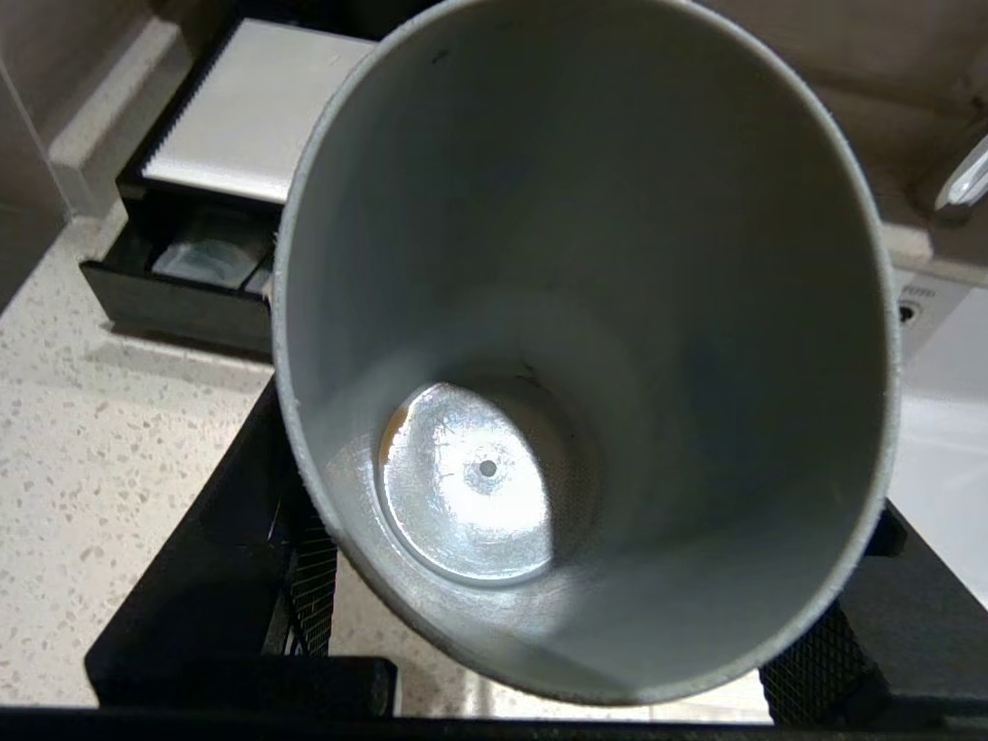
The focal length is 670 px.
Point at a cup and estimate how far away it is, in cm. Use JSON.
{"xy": [580, 351], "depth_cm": 12.1}
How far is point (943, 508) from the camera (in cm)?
52.0
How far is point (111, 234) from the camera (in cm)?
37.4
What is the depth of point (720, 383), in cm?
9.1
